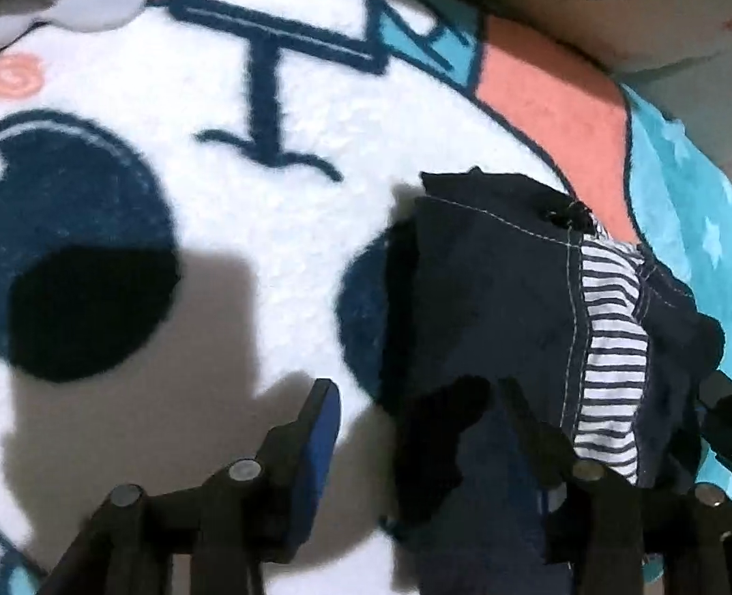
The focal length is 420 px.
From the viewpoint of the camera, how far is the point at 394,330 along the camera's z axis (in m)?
0.15

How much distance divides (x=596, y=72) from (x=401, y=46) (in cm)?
16.4

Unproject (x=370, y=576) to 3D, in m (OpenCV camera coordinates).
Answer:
(-0.001, 0.109, 0.137)

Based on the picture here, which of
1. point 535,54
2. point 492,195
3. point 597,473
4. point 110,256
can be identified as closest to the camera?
point 597,473

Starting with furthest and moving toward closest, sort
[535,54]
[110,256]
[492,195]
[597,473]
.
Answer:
[535,54] > [492,195] > [110,256] > [597,473]

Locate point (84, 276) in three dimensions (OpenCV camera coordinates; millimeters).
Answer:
(-93, -6, 114)

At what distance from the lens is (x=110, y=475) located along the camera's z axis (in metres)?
0.11

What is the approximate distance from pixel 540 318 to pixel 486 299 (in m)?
0.02

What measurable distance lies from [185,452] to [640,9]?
28.0 centimetres

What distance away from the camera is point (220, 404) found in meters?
0.13

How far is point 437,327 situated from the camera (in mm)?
133

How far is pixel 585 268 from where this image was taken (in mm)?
135

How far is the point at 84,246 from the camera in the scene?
115 millimetres

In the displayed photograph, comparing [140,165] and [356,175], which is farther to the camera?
[356,175]

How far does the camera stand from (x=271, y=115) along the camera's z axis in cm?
14.3

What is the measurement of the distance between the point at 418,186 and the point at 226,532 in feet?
0.46

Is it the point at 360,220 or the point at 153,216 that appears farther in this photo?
the point at 360,220

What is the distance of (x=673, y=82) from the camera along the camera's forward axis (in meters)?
0.25

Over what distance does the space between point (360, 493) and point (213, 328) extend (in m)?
0.08

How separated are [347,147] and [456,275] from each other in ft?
0.21

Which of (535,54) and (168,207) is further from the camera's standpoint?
(535,54)

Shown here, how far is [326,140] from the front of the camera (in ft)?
0.49

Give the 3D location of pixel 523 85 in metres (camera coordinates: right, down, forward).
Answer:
(0.083, -0.115, 0.194)
